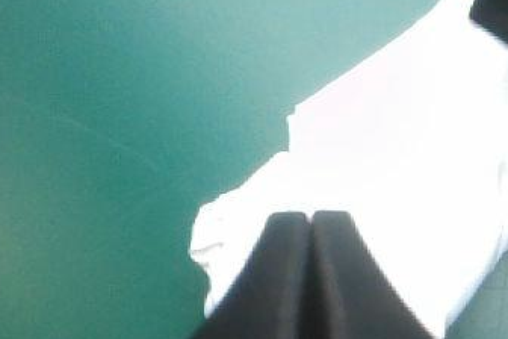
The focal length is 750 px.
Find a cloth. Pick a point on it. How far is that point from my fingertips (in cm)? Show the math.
Where the fingertips would meet: pixel (318, 263), depth ≈ 12.0 cm
Cloth: pixel (460, 141), depth ≈ 39.1 cm
Ahead = object depth - fingertip depth = 39.1 - 12.0 = 27.1 cm
Right of the fingertips ≈ 7.8 cm
Down from the fingertips ≈ 0.7 cm
Total distance = sqrt(ahead^2 + right^2 + down^2) = sqrt(27.1^2 + 7.8^2 + 0.7^2) = 28.2 cm
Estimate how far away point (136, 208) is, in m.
0.446
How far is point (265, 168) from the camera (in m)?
0.429
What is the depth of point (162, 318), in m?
0.422
